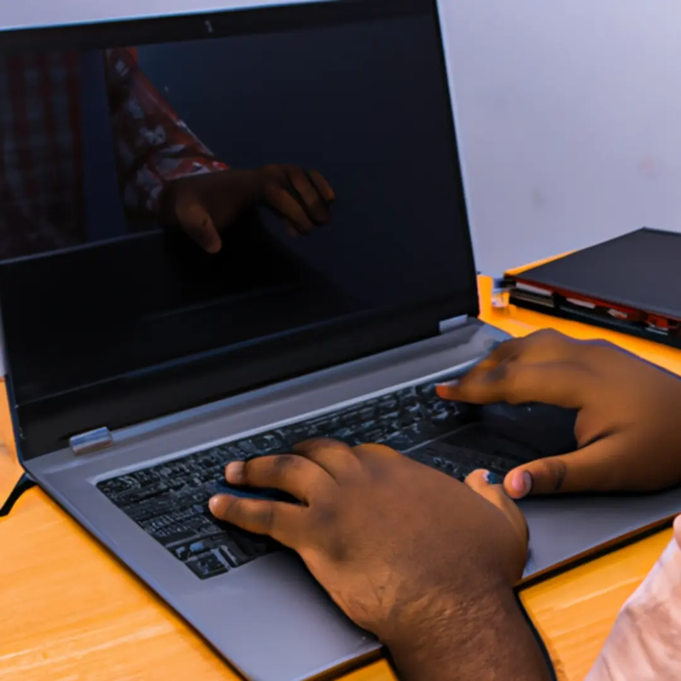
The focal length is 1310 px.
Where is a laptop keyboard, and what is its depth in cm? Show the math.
Pixel: (355, 424)
Opposite edges: (124, 512), (522, 448)
Size in pixels = √((522 − 124)² + (512 − 448)²) = 403 px
True size ≈ 24.0 cm
Distance from the camera = focal length × true size / size in pixels = 1310 × 24.0 / 403 = 78.0 cm
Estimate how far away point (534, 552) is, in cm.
69.5
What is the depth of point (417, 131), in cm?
92.5
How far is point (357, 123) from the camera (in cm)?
89.8
